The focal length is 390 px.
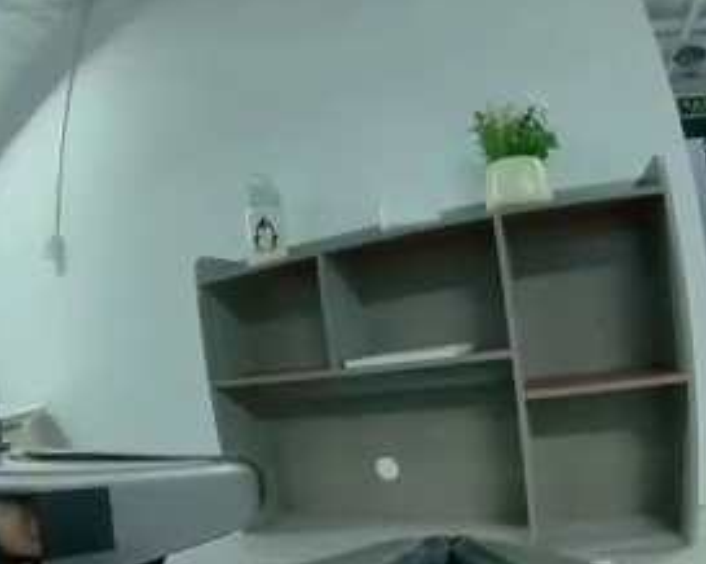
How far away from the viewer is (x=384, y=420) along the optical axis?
752 mm

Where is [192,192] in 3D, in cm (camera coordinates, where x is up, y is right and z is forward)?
(24.3, -43.2, 106.6)

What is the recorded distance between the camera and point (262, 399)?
897 mm

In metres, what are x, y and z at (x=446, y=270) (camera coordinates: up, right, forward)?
(0.024, 0.171, 0.715)

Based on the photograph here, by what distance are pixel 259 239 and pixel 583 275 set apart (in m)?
0.627

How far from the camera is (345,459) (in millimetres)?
788

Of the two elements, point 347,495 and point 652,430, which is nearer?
point 652,430

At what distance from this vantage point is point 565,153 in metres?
0.633

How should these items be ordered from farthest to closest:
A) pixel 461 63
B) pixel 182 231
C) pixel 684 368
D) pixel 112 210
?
pixel 112 210, pixel 182 231, pixel 461 63, pixel 684 368

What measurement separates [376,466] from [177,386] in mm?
613

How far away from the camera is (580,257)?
1.976 ft

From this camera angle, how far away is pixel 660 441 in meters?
0.491

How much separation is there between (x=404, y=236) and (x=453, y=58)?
42.3 centimetres

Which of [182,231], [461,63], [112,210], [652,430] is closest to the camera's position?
[652,430]

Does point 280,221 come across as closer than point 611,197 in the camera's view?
No

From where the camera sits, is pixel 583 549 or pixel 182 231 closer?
pixel 583 549

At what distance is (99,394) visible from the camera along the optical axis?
125.2cm

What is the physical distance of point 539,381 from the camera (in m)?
0.571

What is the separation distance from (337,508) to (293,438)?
0.188m

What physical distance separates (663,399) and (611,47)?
675mm

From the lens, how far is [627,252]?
0.564 m

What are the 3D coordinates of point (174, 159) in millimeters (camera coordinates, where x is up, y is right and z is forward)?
(355, -513, 1122)

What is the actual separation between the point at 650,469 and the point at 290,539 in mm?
717
